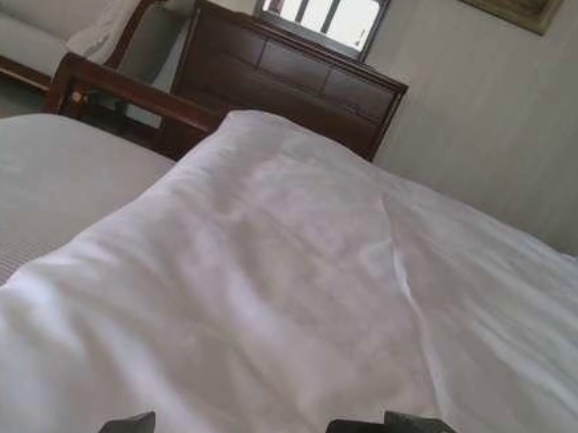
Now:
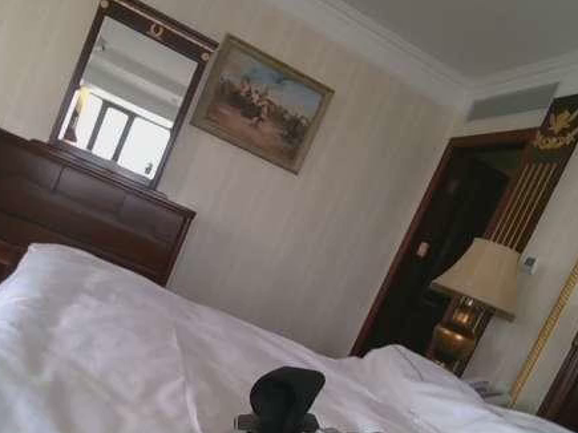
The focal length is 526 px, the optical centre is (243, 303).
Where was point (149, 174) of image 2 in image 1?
[358, 46]
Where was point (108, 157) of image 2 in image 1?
[316, 28]
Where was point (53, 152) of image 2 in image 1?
[258, 24]
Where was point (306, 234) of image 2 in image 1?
[544, 113]
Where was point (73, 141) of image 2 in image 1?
[279, 13]
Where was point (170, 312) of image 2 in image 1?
[375, 181]
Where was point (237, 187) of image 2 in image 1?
[461, 56]
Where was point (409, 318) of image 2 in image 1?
out of view
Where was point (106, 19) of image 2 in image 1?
out of view
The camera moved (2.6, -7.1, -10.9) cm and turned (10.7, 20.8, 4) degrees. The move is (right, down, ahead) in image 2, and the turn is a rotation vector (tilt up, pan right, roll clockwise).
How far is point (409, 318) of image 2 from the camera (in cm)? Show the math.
Match in image 1: out of view, so can't triangulate
Depth by eye: about 378.9 cm
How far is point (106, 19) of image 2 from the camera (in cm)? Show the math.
Match in image 1: out of view, so can't triangulate
Depth by eye: about 307.0 cm
